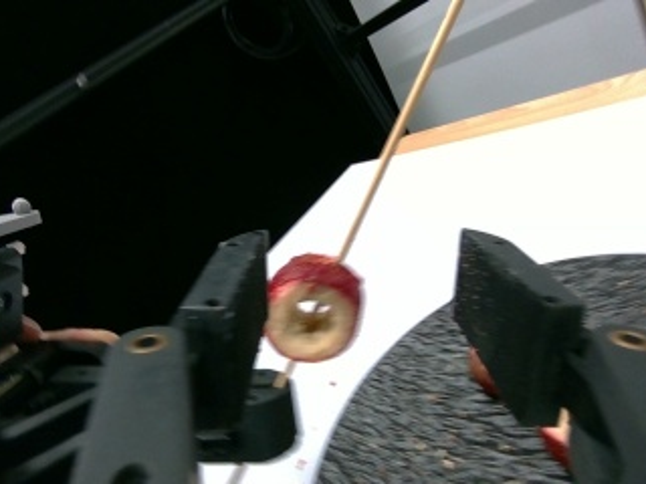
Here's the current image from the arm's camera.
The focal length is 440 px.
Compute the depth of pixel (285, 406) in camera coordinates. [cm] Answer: ~13.9 cm
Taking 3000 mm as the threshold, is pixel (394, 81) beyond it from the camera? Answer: nope
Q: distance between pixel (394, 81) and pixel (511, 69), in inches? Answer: ~18.0 in
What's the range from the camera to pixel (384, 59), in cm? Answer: ~169.8 cm
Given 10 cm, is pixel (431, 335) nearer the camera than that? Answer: nope
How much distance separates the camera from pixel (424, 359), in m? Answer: ~0.229 m
